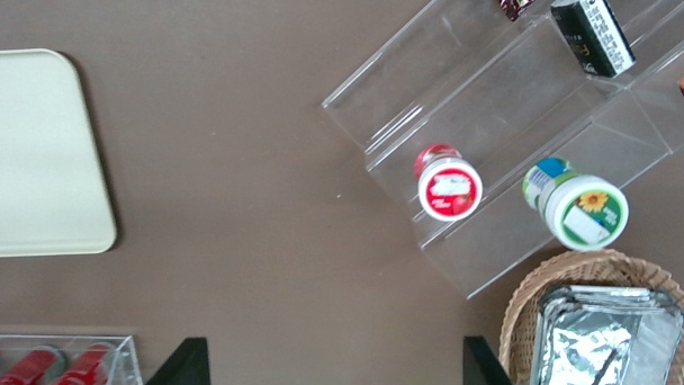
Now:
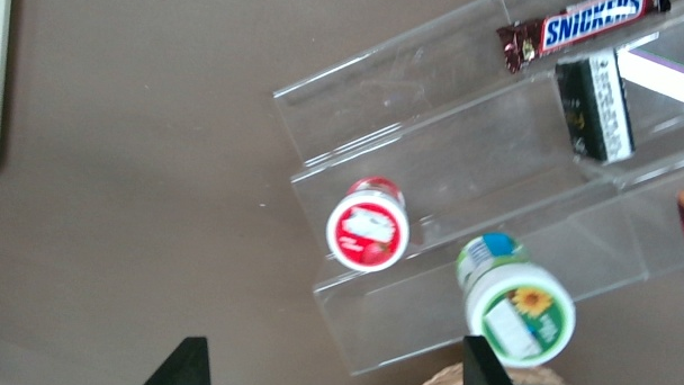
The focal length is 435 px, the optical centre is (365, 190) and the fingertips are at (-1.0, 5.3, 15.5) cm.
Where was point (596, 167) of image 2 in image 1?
[608, 80]
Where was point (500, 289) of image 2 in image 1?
[568, 200]
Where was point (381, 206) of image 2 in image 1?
[455, 168]
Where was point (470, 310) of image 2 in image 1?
[551, 221]
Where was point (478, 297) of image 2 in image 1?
[554, 211]
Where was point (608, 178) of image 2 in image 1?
[620, 87]
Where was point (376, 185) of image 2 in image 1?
[438, 152]
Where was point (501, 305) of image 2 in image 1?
[572, 211]
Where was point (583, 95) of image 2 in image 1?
[582, 30]
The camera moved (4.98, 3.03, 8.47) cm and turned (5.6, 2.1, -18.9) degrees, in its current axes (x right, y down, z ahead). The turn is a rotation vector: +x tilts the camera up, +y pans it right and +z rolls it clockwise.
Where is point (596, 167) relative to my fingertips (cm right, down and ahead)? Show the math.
Same point in image 1: (608, 80)
Lens distortion: small
Without the rotation = (608, 80) rotated by (-5.6, -2.1, 18.9) degrees = (600, 204)
Shift in y = 204 - 167 = 37 px
Pixels from centre = 204 - 190 = 14 px
Depth = (focal length · move down - pixels from centre · move ahead) / shift = (435 · 3.03 - 14 · 8.47) / 37 = (1318.05 - 118.58) / 37 = 1199.47 / 37 = 32.4 cm
Right of the camera ≈ 17.4 cm
Down from the camera ≈ -1.8 cm
From the fingertips = (right, down, depth) - fingertips = (17.4, -1.8, 32.4) - (-1.0, 5.3, 15.5) = (18.4, -7.1, 16.9) cm
Would closing now pinch that exact spot? no
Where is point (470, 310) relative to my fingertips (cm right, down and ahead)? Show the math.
Same point in image 1: (551, 221)
Lens distortion: small
Without the rotation = (551, 221) rotated by (-5.6, -2.1, 18.9) degrees = (509, 319)
Shift in x = 509 - 470 = 39 px
Pixels from centre = 509 - 365 = 144 px
Depth = (focal length · move right - pixels from centre · move ahead) / shift = (435 · 4.98 - 144 · 8.47) / 39 = (2166.3 - 1219.68) / 39 = 946.62 / 39 = 24.3 cm
Right of the camera = (x - centre x) · depth / focal length = (470 - 365) · 24.3 / 435 = 5.9 cm
Down from the camera = (y - centre y) · depth / focal length = (310 - 190) · 24.3 / 435 = 6.7 cm
From the fingertips = (right, down, depth) - fingertips = (5.9, 6.7, 24.3) - (-1.0, 5.3, 15.5) = (6.9, 1.4, 8.8) cm
Would closing now pinch that exact spot? no
